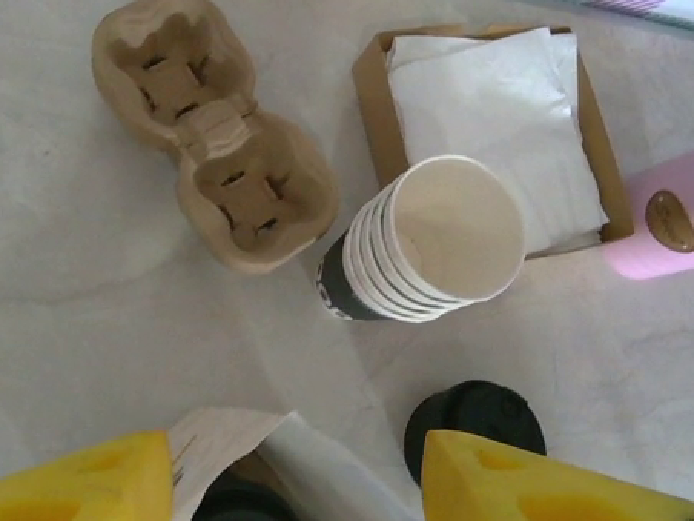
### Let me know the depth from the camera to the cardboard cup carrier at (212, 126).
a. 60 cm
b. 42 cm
b

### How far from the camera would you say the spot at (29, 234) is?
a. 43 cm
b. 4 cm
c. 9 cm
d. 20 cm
a

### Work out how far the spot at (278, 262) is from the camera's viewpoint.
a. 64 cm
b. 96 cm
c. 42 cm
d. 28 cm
c

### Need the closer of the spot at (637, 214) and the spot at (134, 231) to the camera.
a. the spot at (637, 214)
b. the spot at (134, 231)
b

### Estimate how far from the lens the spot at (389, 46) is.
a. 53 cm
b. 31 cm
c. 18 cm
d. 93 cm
a

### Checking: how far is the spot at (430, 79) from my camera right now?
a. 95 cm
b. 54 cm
b

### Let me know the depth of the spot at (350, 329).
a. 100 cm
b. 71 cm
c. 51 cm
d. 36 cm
c

